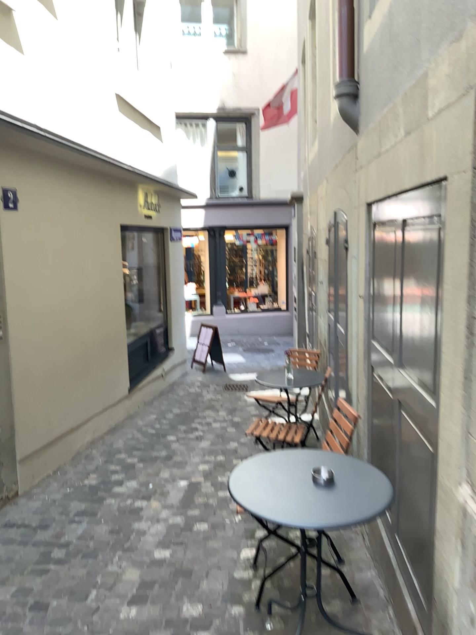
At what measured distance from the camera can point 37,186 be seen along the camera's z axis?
13.1 ft

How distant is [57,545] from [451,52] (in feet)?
10.1

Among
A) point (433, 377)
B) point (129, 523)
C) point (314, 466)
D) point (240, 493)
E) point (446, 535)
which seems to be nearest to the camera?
point (446, 535)

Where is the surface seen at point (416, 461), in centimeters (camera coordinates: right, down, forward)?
(65, 53, 194)

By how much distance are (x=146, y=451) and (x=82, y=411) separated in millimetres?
690

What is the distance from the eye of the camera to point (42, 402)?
4.09 m

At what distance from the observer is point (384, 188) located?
2314 mm

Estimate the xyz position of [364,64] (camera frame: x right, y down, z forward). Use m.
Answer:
(0.63, -1.27, 2.69)

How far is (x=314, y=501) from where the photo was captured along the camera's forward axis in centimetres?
178

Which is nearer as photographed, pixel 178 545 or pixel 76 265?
pixel 178 545

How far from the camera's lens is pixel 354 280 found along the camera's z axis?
3098 mm

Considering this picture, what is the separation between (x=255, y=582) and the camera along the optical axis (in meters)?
2.62

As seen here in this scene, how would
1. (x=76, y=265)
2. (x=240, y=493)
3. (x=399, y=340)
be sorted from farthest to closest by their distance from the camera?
1. (x=76, y=265)
2. (x=399, y=340)
3. (x=240, y=493)

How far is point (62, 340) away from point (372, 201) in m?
2.93

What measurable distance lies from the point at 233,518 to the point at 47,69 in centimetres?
367

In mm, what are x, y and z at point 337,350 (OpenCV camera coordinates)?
(849, 295, 4594)

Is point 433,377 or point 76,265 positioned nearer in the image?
point 433,377

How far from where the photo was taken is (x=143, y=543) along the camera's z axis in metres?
3.10

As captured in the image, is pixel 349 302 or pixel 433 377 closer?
pixel 433 377

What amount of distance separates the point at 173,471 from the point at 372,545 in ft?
6.37

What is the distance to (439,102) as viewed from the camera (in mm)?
1567

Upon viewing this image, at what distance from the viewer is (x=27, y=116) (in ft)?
12.4

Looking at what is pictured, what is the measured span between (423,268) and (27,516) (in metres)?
2.96
